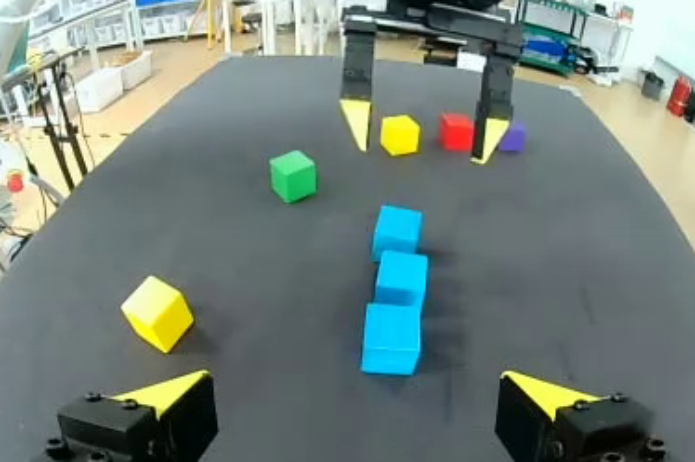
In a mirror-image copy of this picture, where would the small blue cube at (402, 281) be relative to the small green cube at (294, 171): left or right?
left
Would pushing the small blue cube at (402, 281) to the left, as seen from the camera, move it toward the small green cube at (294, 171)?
yes
